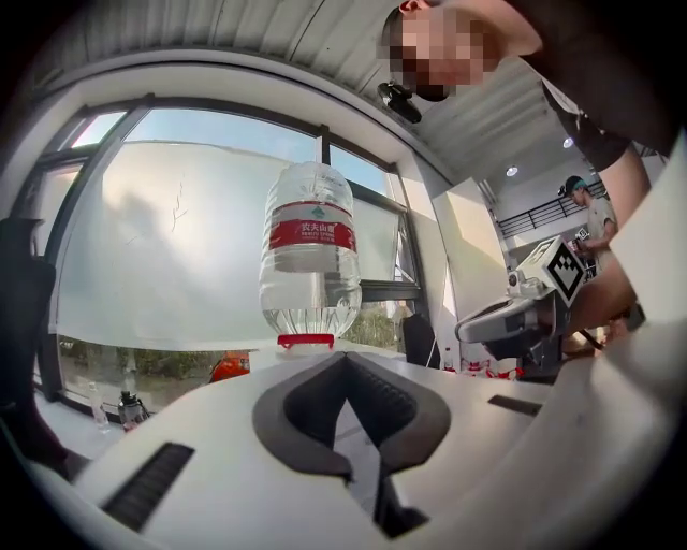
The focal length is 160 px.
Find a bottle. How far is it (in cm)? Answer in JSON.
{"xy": [311, 258], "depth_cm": 29.1}
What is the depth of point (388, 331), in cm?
112.5
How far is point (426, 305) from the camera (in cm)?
128.5
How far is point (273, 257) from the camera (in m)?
0.30
